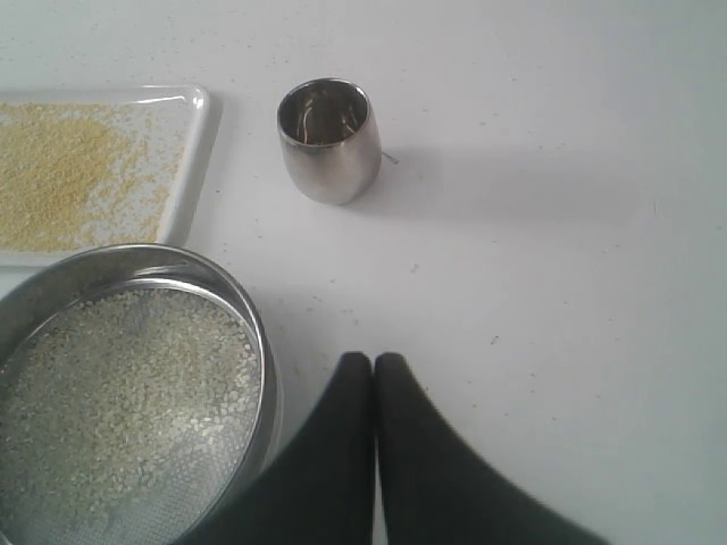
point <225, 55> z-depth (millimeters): 561
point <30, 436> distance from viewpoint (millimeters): 317
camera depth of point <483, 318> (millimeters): 386
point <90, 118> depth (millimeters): 520
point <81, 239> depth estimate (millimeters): 446
